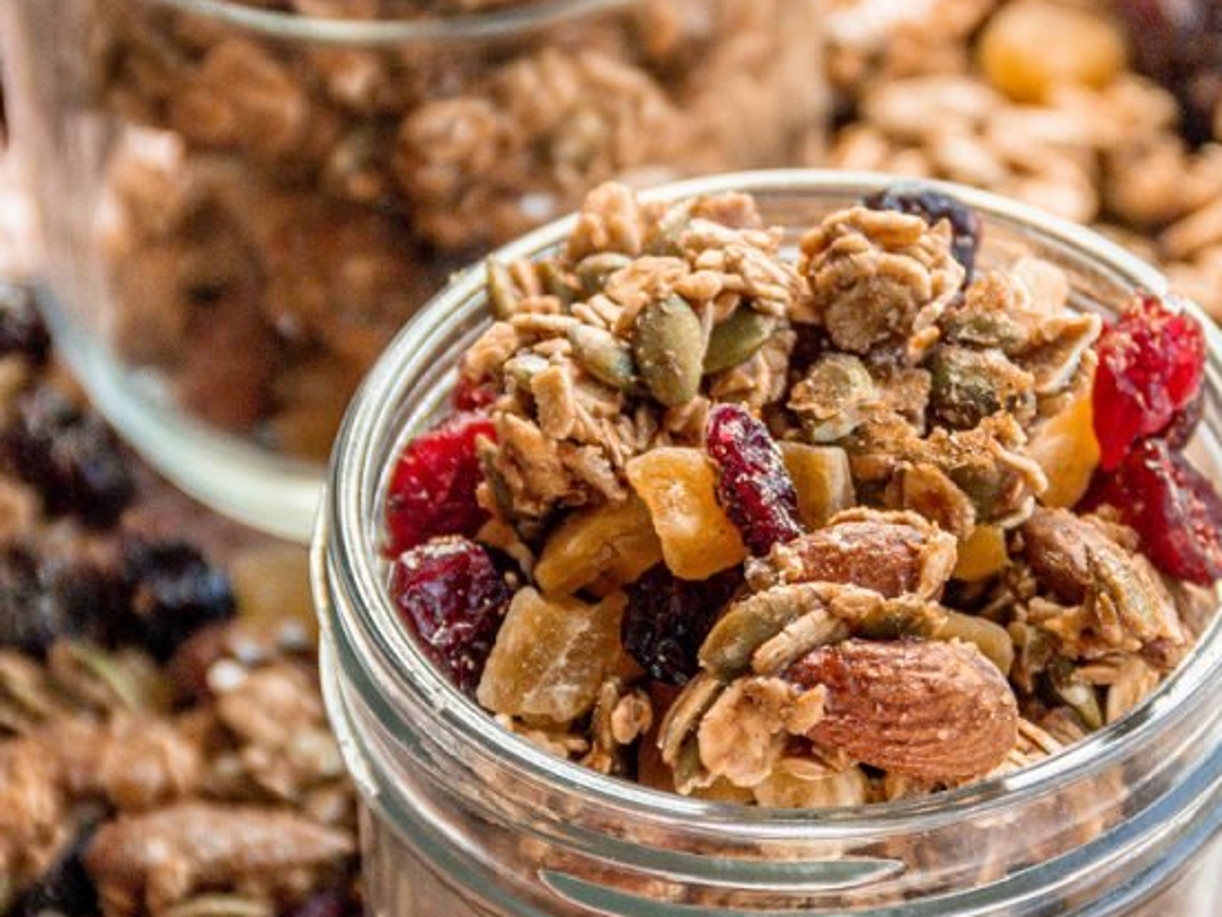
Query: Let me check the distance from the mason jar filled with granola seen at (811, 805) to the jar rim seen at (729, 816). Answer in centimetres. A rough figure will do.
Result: 1
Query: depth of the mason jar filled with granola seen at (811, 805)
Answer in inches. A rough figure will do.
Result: 17
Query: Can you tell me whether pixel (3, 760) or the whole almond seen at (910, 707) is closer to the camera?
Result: whole almond seen at (910, 707)
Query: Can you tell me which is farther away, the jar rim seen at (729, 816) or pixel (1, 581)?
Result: pixel (1, 581)
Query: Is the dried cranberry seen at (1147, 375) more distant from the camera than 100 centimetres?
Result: No
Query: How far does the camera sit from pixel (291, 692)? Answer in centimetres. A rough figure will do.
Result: 53
